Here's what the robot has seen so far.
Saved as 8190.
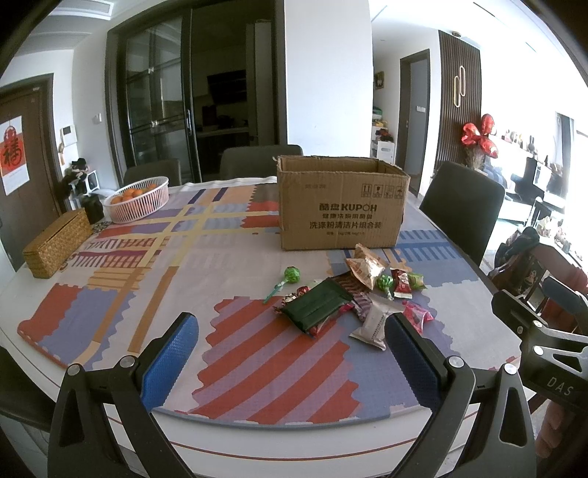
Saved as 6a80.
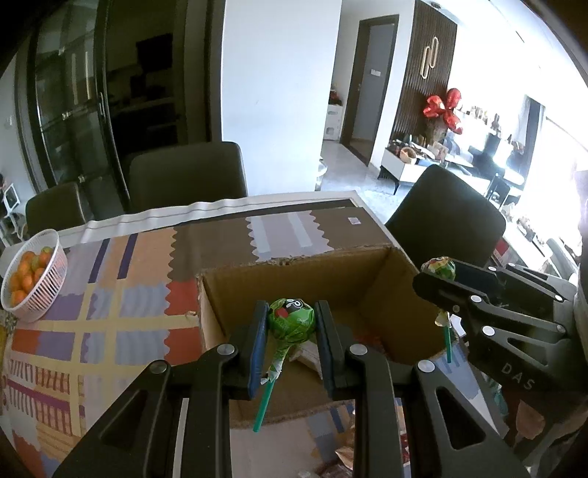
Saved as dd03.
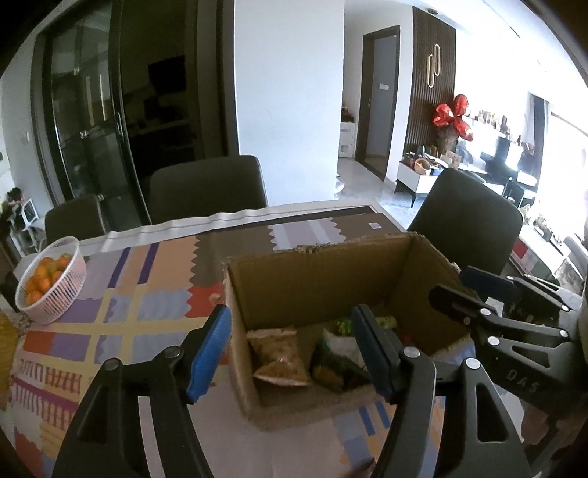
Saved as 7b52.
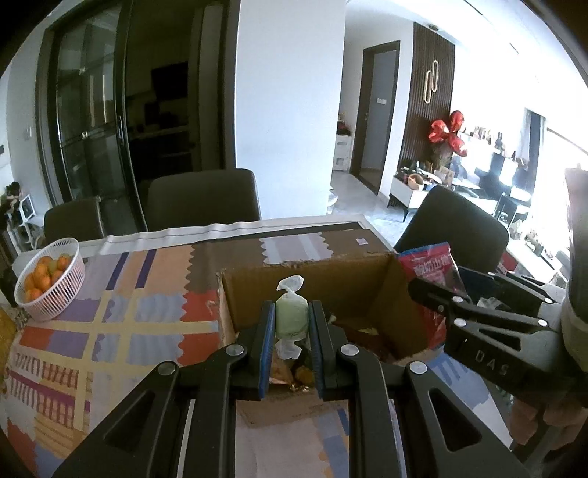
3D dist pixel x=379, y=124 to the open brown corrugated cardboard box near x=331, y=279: 333.5 centimetres
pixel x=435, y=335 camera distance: 15.0 centimetres
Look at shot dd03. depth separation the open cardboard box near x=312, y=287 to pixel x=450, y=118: 141.9 centimetres
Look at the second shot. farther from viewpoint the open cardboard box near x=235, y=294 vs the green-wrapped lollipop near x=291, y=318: The open cardboard box
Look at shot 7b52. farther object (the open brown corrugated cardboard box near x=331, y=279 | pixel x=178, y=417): The open brown corrugated cardboard box near x=331, y=279
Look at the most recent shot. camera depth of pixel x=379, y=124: 274.9 centimetres
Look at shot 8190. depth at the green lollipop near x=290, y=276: 34.1 centimetres
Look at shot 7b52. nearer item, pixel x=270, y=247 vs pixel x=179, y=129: Pixel x=270, y=247
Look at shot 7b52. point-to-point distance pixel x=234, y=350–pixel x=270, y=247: 45.5 centimetres
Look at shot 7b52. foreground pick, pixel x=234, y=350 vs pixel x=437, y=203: Pixel x=234, y=350
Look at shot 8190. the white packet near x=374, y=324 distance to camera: 24.5 centimetres
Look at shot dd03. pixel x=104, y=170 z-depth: 109.0 centimetres
